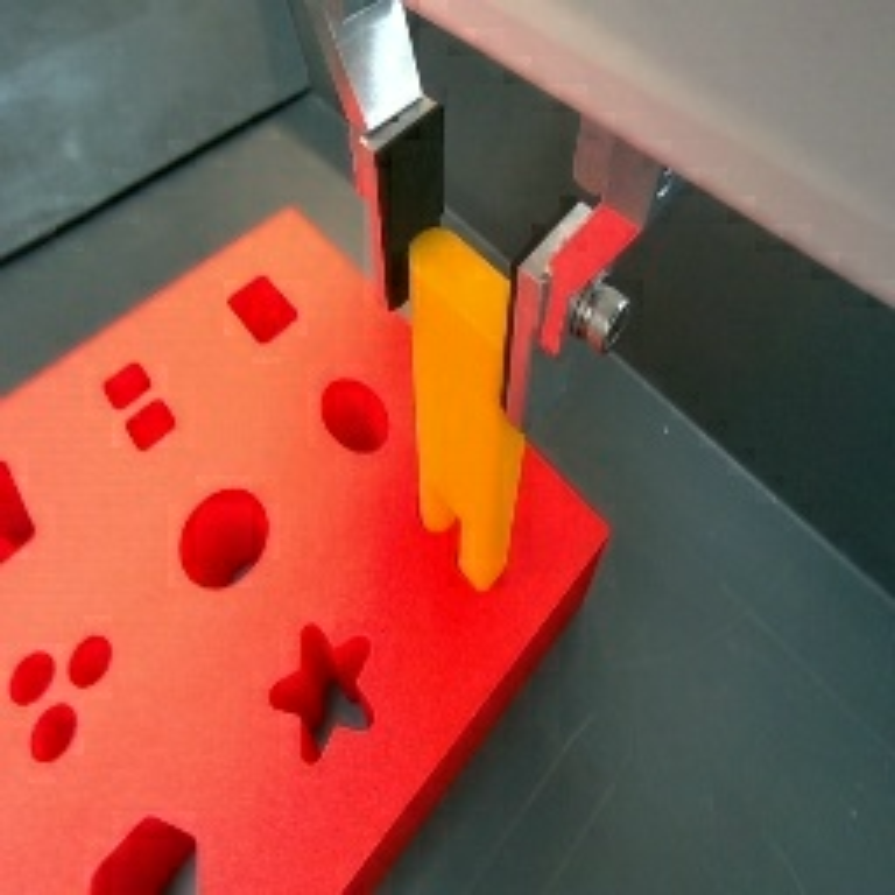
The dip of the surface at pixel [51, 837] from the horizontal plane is 1 degree.
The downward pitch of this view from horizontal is 54 degrees.
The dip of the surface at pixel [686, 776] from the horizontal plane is 0 degrees.
